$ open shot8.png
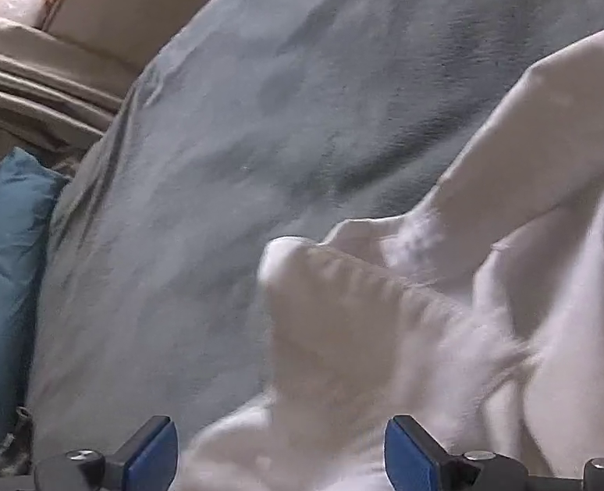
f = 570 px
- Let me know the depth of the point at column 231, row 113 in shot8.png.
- 491 millimeters
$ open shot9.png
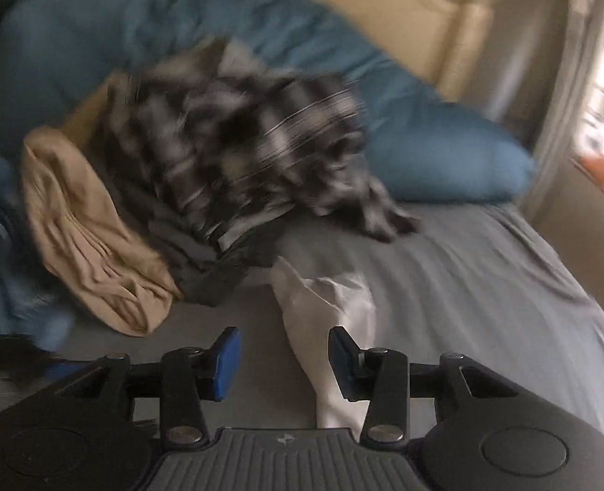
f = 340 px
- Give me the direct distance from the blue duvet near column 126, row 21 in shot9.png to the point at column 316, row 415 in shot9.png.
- 517 millimeters
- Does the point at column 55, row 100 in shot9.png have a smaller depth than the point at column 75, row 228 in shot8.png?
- yes
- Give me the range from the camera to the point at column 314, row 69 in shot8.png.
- 397 millimeters
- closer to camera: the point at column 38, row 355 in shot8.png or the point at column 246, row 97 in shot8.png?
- the point at column 246, row 97 in shot8.png
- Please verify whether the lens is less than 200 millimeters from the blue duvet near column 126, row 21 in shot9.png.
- no
